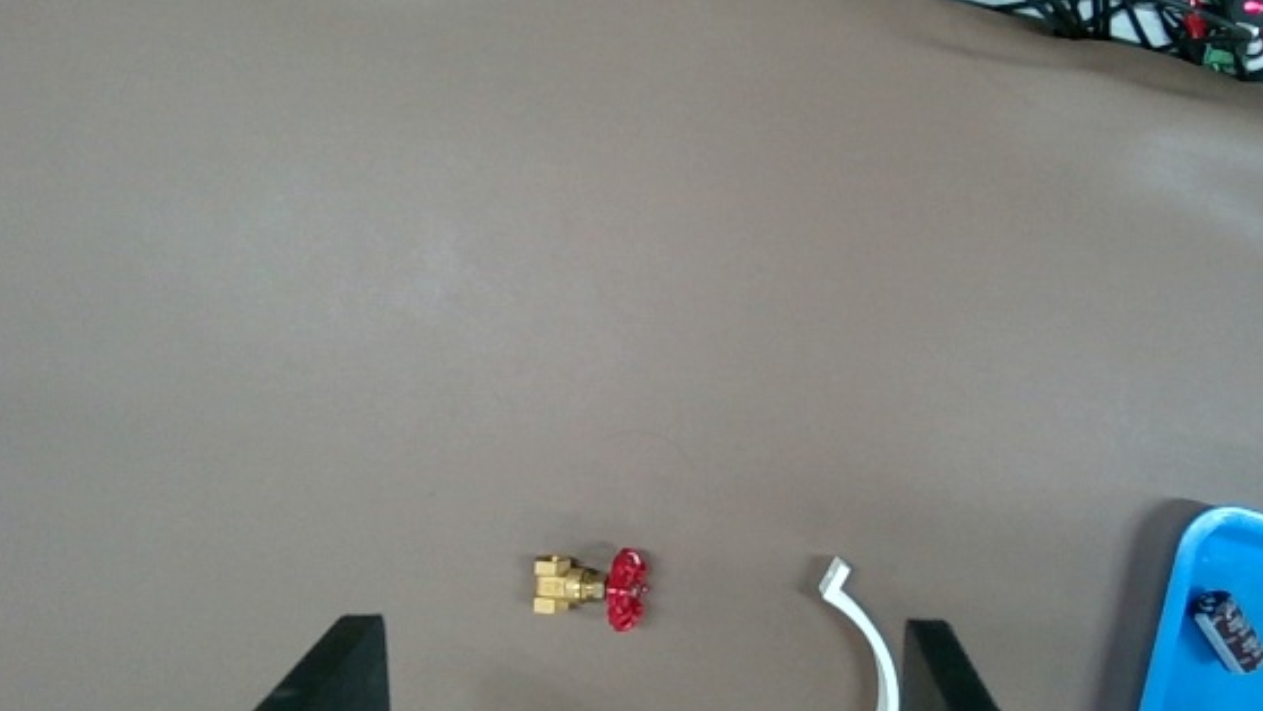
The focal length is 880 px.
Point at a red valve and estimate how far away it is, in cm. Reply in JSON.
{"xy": [630, 569], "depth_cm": 56.1}
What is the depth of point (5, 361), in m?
0.590
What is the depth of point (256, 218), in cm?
60.3
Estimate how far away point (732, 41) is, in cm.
62.1
